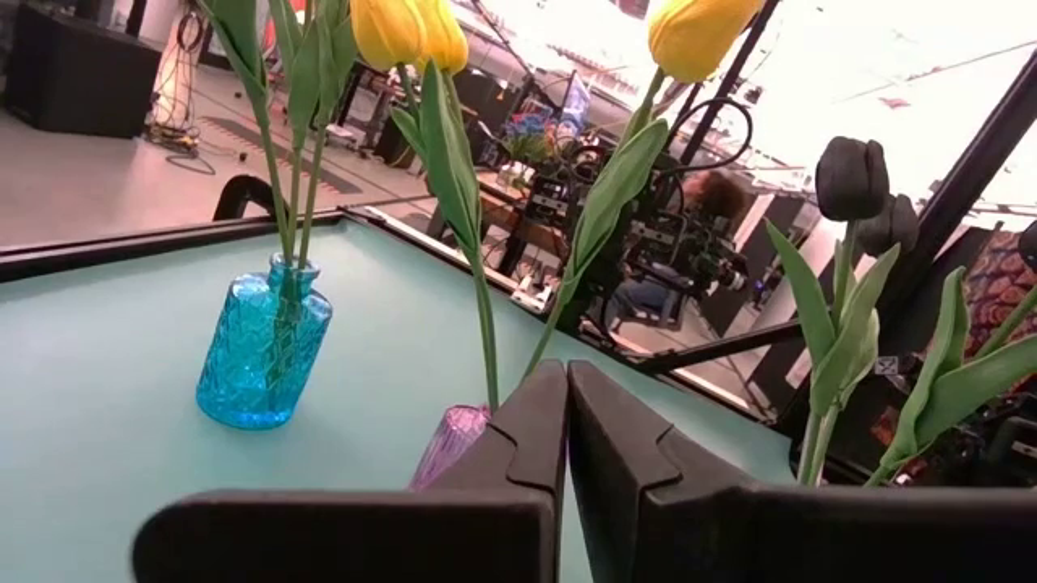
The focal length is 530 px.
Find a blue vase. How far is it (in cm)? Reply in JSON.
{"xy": [276, 316], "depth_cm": 32.6}
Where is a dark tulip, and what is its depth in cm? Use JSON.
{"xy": [851, 180], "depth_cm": 27.6}
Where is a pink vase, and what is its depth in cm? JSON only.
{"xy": [462, 423], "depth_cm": 32.9}
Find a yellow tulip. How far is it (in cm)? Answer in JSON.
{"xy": [697, 29], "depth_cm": 19.1}
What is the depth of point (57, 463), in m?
0.27
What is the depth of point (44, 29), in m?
2.65
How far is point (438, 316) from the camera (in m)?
0.64
